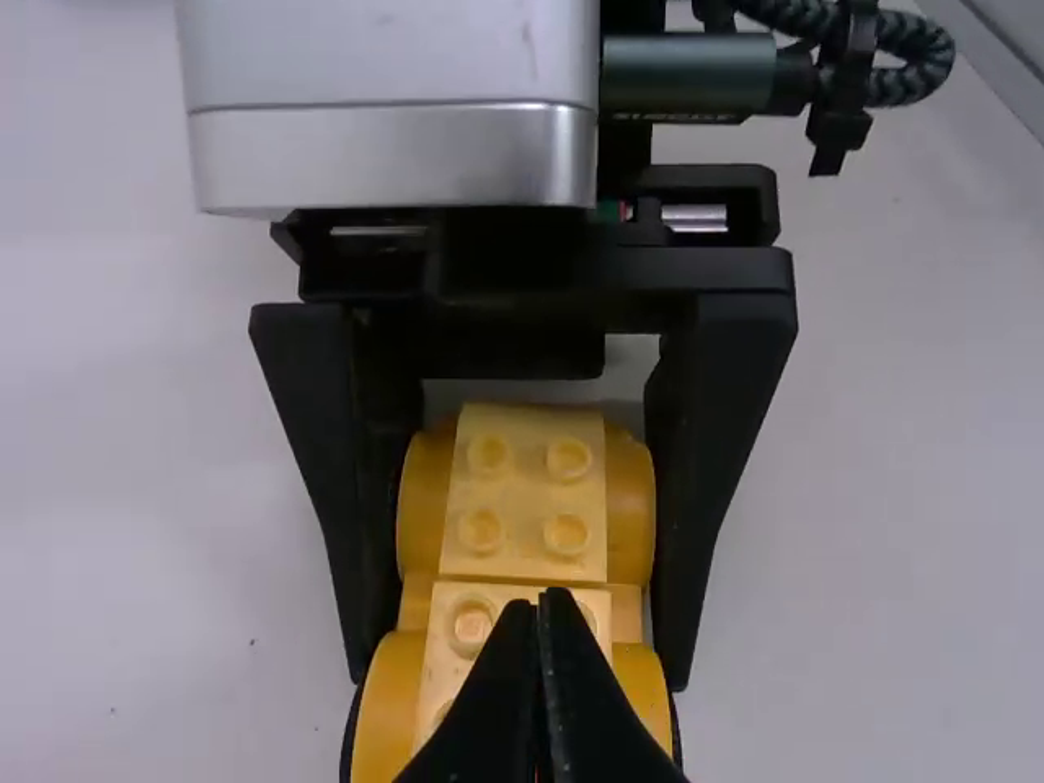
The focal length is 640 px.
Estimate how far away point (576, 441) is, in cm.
13.7
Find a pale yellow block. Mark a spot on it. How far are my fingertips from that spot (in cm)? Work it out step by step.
Where the fingertips would meet: at (539, 628), depth ≈ 9.5 cm
Pale yellow block: at (527, 473), depth ≈ 13.4 cm
Ahead = object depth − fingertip depth = 13.4 − 9.5 = 3.9 cm
Right of the fingertips ≈ -0.2 cm
Down from the fingertips ≈ -1.8 cm
Straight-line distance = √(ahead² + right² + down²) = √(3.9² + (-0.2)² + (-1.8)²) = 4.3 cm
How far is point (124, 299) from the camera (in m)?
0.210
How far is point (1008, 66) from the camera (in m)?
0.309
